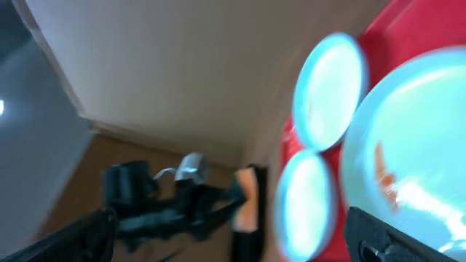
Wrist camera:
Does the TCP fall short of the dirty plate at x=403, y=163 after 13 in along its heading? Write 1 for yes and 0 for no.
0
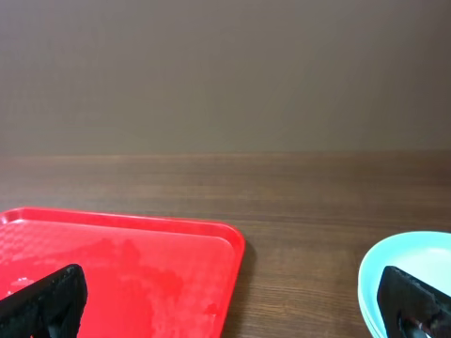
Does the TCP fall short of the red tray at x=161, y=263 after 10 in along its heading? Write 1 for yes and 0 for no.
0
